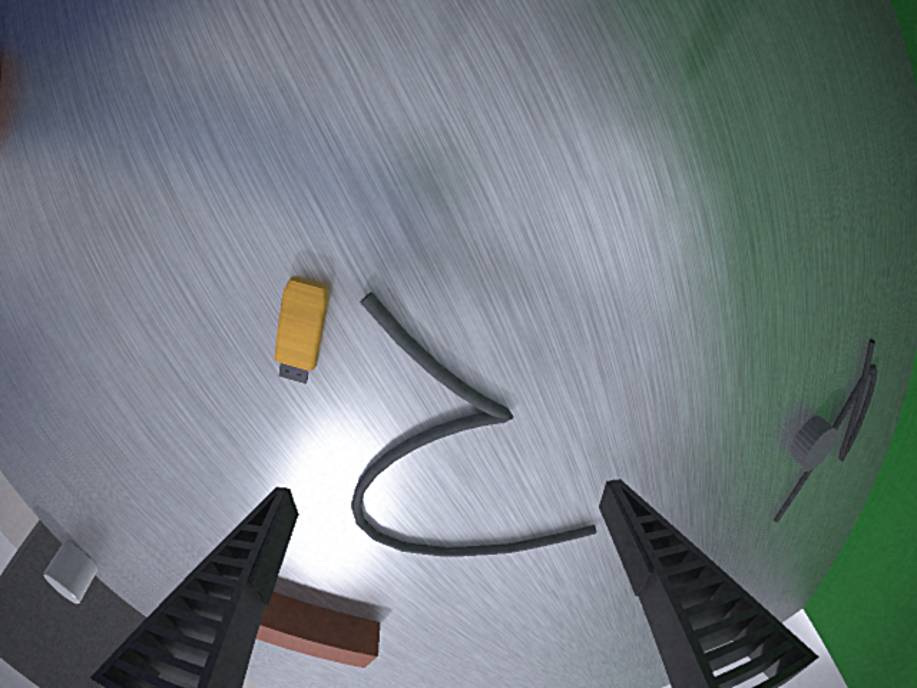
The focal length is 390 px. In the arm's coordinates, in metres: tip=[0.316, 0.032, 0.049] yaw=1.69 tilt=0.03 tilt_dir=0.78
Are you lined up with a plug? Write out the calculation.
Plug: at (301, 327)
Where the gripper would land: (441, 357)
Error right in the picture ≈ -0.060 m
Error up in the picture ≈ 0.020 m
Picture right, in the arm's axes = (cos(yaw), sin(yaw)) = (cos(1.69), sin(1.69)) = (-0.119, 0.993)
Picture up, in the arm's axes = (-sin(yaw), cos(yaw)) = (-0.993, -0.119)
Move = error right · picture right + error up · picture up = -0.060 · (-0.119, 0.993) + 0.020 · (-0.993, -0.119) = (-0.013, -0.062) m
Target = tip + move = (0.316, 0.032) + (-0.013, -0.062) = (0.303, -0.030) m
Length of the move = √((-0.013)² + (-0.062)²) = 0.063 m
Lined up (within 0.02 m)? 0.063 ≥ 0.02, so no
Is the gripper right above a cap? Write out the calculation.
Cap: at (813, 443)
Where the gripper would land: (441, 357)
Error right in the picture ≈ 0.285 m
Error up in the picture ≈ -0.081 m
Picture right, in the arm's axes = (cos(yaw), sin(yaw)) = (cos(1.69), sin(1.69)) = (-0.119, 0.993)
Picture up, in the arm's axes = (-sin(yaw), cos(yaw)) = (-0.993, -0.119)
Move = error right · picture right + error up · picture up = 0.285 · (-0.119, 0.993) + (-0.081) · (-0.993, -0.119) = (0.047, 0.293) m
Target = tip + move = (0.316, 0.032) + (0.047, 0.293) = (0.363, 0.325) m
Length of the move = √(0.047² + 0.293²) = 0.297 m
Lined up (within 0.02 m)? 0.297 ≥ 0.02, so no
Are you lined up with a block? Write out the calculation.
Block: at (320, 631)
Where the gripper would land: (441, 357)
Error right in the picture ≈ -0.111 m
Error up in the picture ≈ -0.243 m
Picture right, in the arm's axes = (cos(yaw), sin(yaw)) = (cos(1.69), sin(1.69)) = (-0.119, 0.993)
Picture up, in the arm's axes = (-sin(yaw), cos(yaw)) = (-0.993, -0.119)
Move = error right · picture right + error up · picture up = -0.111 · (-0.119, 0.993) + (-0.243) · (-0.993, -0.119) = (0.255, -0.081) m
Target = tip + move = (0.316, 0.032) + (0.255, -0.081) = (0.571, -0.049) m
Length of the move = √(0.255² + (-0.081)²) = 0.268 m
Lined up (within 0.02 m)? 0.268 ≥ 0.02, so no
